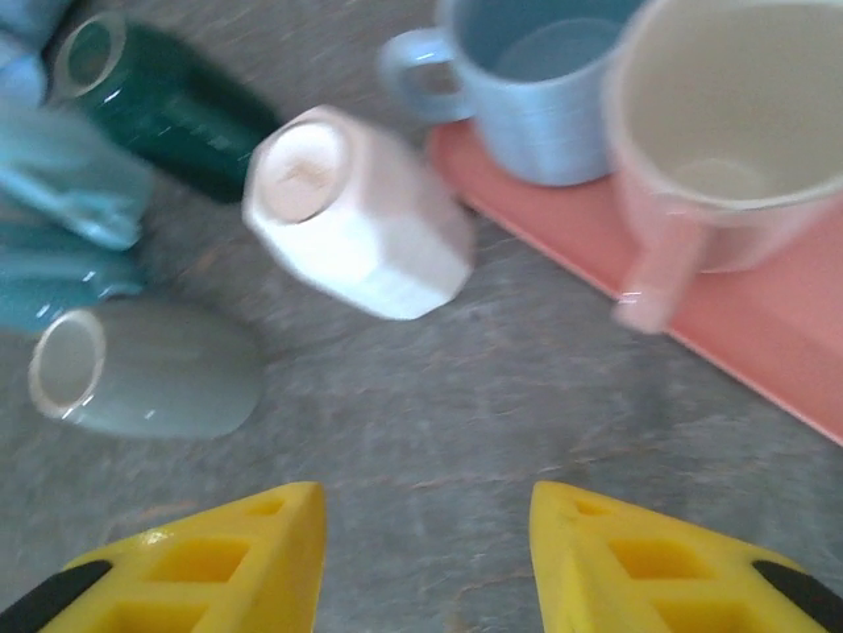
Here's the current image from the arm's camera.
Trimming one side off the image so that the tray located at (777, 342) stays in, which side goes, the left or right?
left
Suppose a sheet of paper hides the photo's left half. Would most of the tray located at (777, 342) be hidden?
no
